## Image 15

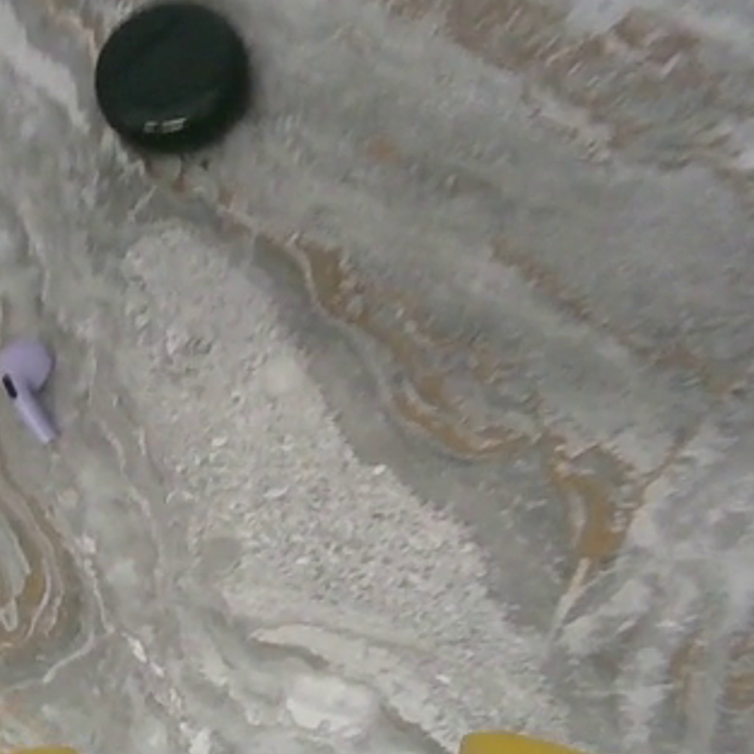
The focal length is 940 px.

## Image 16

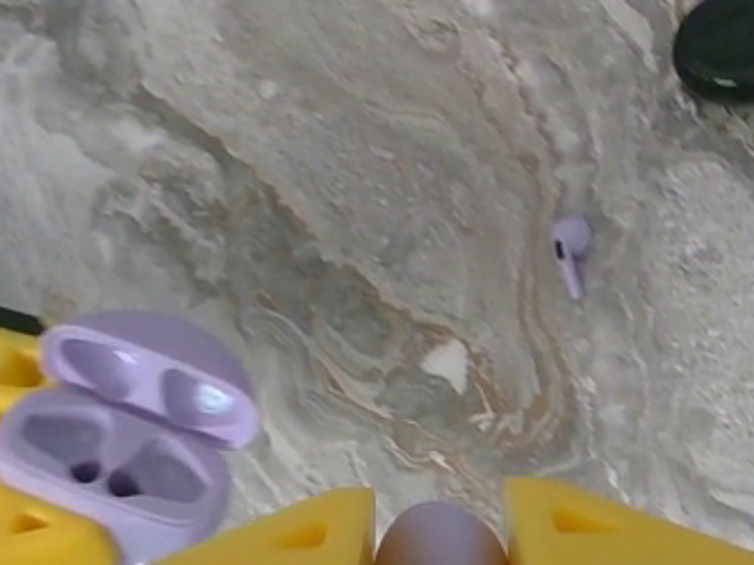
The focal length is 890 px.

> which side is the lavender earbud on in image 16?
right
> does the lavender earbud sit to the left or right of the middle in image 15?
left
